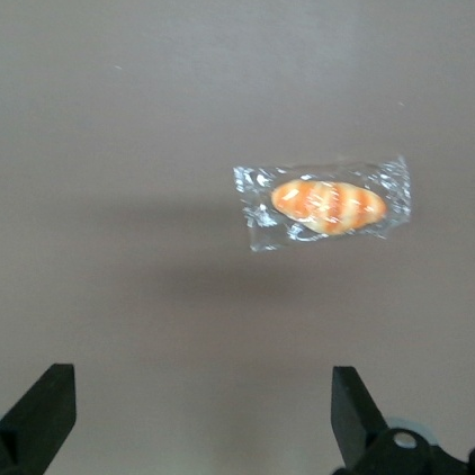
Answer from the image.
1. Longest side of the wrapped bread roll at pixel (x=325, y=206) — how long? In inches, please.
It measures roughly 5.2 inches.
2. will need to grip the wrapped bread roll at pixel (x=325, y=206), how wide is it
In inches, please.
Something like 2.4 inches.
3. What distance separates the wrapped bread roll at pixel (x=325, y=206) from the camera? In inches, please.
Roughly 19.6 inches.
